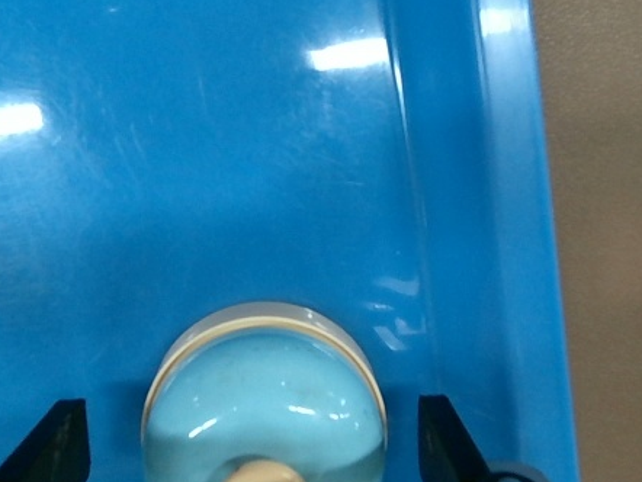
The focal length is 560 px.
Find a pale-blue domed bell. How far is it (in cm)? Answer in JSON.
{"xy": [266, 434], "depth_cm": 12.3}
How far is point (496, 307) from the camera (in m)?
0.130
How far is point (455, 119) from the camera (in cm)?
13.2
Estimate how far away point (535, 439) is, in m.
0.131
